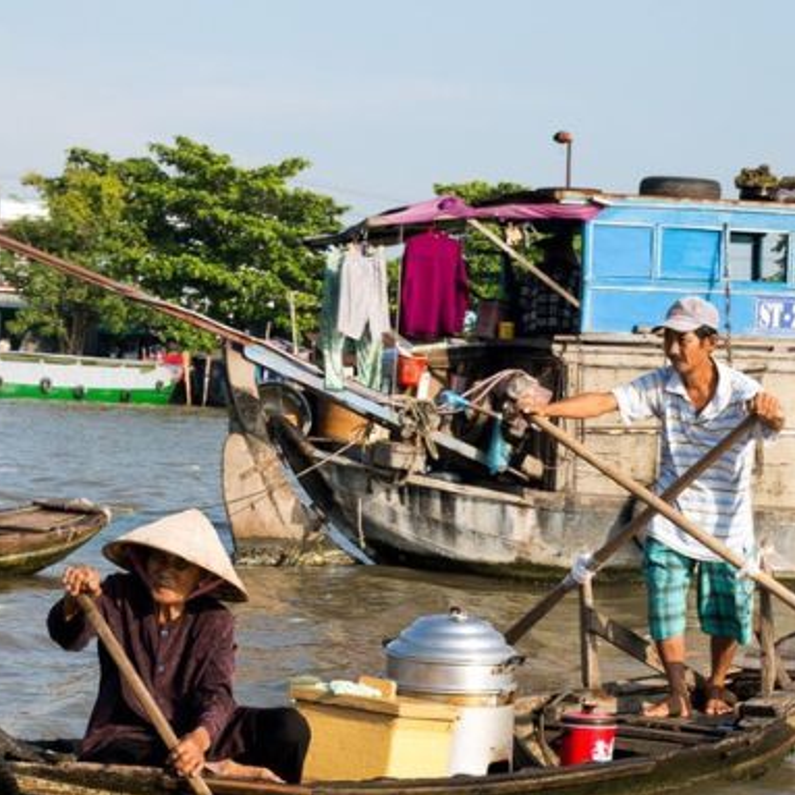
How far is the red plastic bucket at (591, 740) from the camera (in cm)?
766.8
